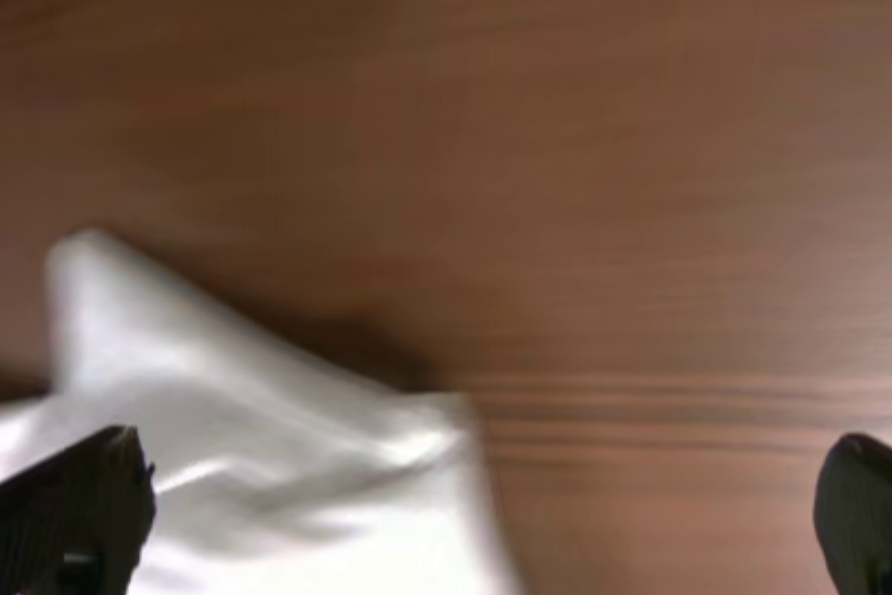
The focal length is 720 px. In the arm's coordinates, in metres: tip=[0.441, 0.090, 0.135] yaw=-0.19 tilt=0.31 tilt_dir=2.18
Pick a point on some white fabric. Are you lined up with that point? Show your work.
White fabric: at (319, 487)
Spot straight below the gripper: (584, 220)
Error right in the picture ≈ -0.099 m
Error up in the picture ≈ -0.114 m
Picture right, in the arm's axes = (cos(yaw), sin(yaw)) = (cos(-0.19), sin(-0.19)) = (0.982, -0.189)
Picture up, in the arm's axes = (-sin(yaw), cos(yaw)) = (0.189, 0.982)
Move = error right × picture right + error up × picture up = -0.099 × (0.982, -0.189) + (-0.114) × (0.189, 0.982) = (-0.119, -0.093) m
New position = tip + move = (0.441, 0.090) + (-0.119, -0.093) = (0.322, -0.003) m
Distance to move = √((-0.119)² + (-0.093)²) = 0.151 m
Lined up (within 0.02 m)? 0.151 ≥ 0.02, so no
